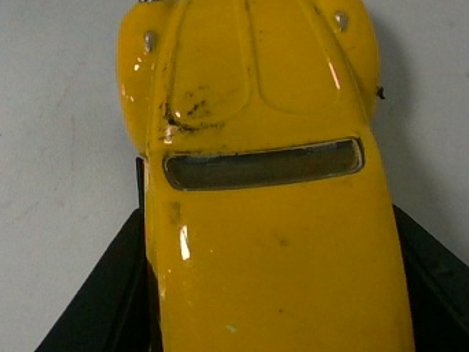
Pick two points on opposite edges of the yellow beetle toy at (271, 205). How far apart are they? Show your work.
Actual size ≈ 3.6 cm
Edges: (146, 217), (389, 194)
Size in pixels = √((389 − 146)² + (217 − 194)²) = 244 px
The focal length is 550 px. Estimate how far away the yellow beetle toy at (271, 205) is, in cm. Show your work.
Distance = focal length × actual size ÷ size in pixels = 550 × 3.6 ÷ 244 = 8.1 cm
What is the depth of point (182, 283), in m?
0.07
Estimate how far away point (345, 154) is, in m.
0.09
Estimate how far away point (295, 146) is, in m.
0.09
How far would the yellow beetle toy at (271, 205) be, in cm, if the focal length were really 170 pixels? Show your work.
Distance = focal length × actual size ÷ size in pixels = 170 × 3.6 ÷ 244 = 2.5 cm
